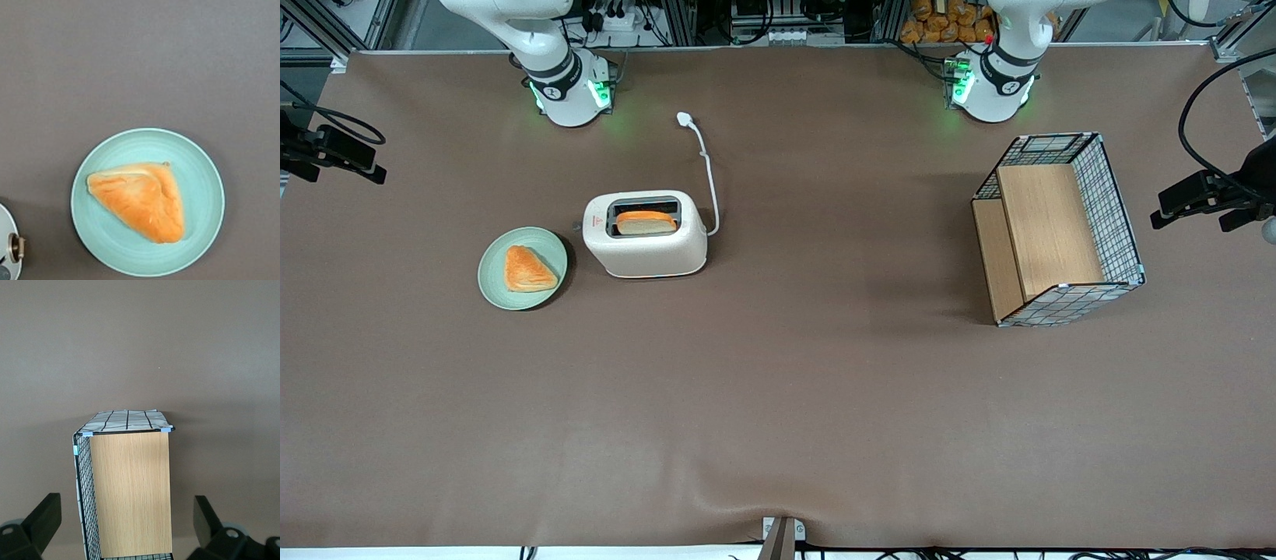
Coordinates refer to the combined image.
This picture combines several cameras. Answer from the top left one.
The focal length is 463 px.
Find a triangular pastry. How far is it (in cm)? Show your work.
Location: (143, 203)
Edges: (129, 165), (143, 236)
Apparent span = √((143 − 129)² + (236 − 165)²) = 72 px
Actual span ≈ 9.3 cm
Depth = focal length × actual span ÷ apparent span = 463 × 9.3 ÷ 72 = 59.8 cm
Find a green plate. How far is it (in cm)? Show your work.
Location: (108, 244)
Edges: (71, 202), (224, 202)
Apparent span = 224 − 71 = 153 px
Actual span ≈ 20.3 cm
Depth = focal length × actual span ÷ apparent span = 463 × 20.3 ÷ 153 = 61.4 cm
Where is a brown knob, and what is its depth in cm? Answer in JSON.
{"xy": [17, 248], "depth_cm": 60.0}
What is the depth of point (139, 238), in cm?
63.3
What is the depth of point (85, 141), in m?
0.612
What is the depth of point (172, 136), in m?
0.596
